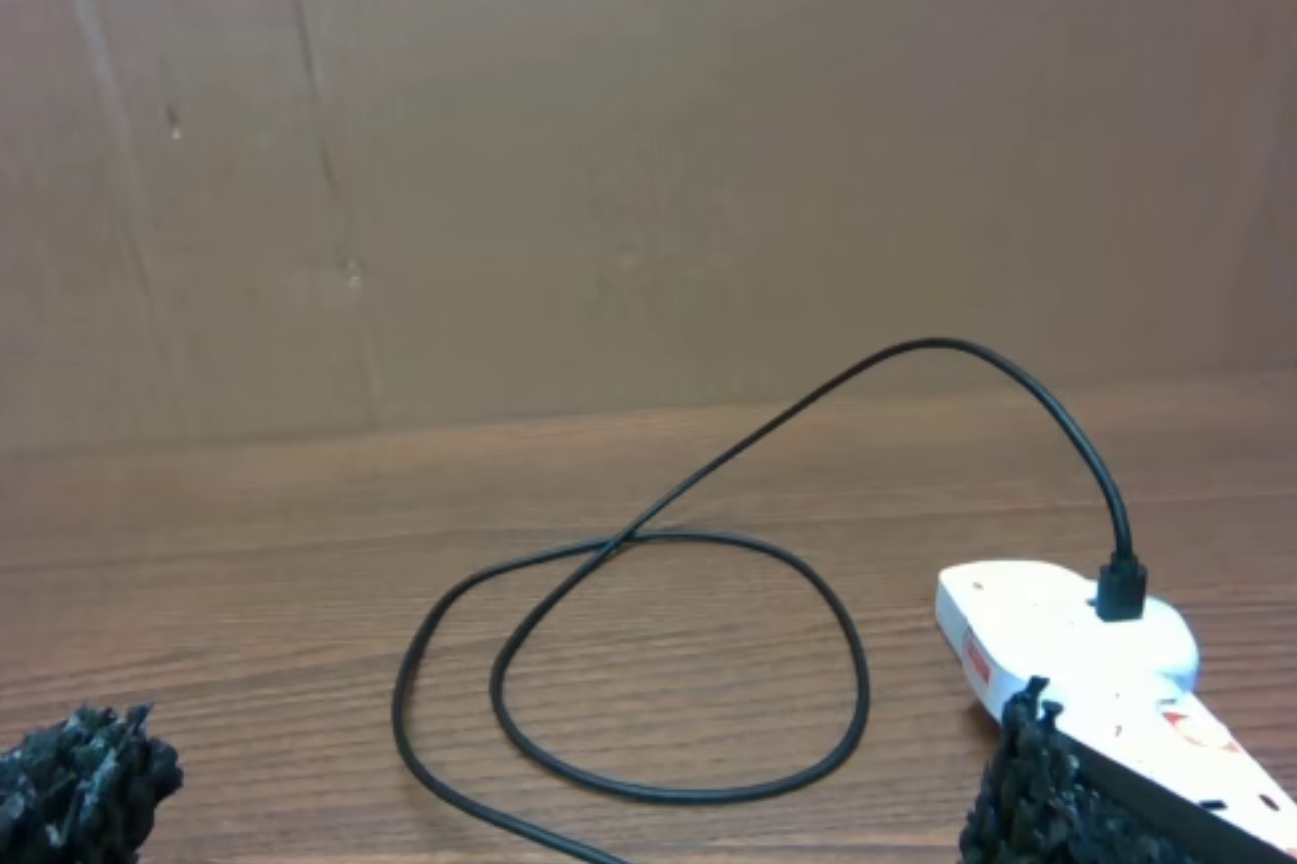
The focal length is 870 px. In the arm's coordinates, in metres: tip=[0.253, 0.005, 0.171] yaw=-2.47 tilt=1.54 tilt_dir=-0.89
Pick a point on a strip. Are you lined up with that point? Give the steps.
Strip: at (1085, 644)
Where the gripper would land, going straight down: below the image
Gap right in the image ≈ 0.161 m
Gap up in the image ≈ 0.161 m
Image right, in the arm's axes = (cos(yaw), sin(yaw)) = (cos(-2.47), sin(-2.47)) = (-0.783, -0.622)
Image up, in the arm's axes = (-sin(yaw), cos(yaw)) = (0.622, -0.783)
Move = gap right × image right + gap up × image up = 0.161 × (-0.783, -0.622) + 0.161 × (0.622, -0.783) = (-0.026, -0.226) m
Target = tip + move = (0.253, 0.005) + (-0.026, -0.226) = (0.227, -0.221) m
Distance to move = √((-0.026)² + (-0.226)²) = 0.227 m
Lined up (within 0.02 m)? 0.227 ≥ 0.02, so no
